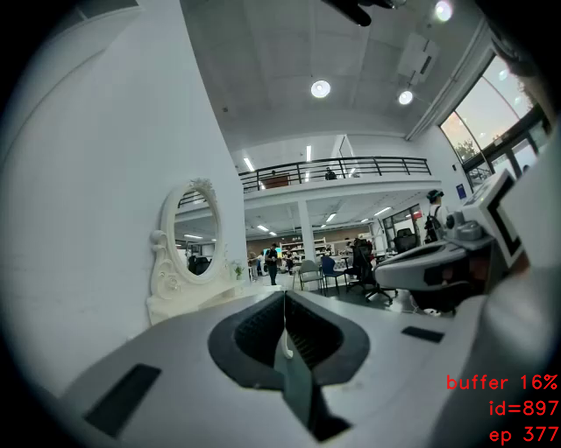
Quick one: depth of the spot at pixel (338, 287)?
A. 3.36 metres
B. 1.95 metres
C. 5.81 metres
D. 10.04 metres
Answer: A
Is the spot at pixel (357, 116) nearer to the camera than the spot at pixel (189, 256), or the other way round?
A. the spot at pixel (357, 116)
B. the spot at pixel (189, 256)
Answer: B
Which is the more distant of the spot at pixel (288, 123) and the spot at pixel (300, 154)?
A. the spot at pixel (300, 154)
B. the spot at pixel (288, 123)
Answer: A
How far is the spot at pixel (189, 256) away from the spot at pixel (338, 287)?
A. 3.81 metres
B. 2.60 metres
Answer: A
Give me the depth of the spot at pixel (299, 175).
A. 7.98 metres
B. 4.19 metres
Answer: B
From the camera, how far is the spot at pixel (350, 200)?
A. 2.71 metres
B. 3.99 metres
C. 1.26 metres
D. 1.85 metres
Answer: B
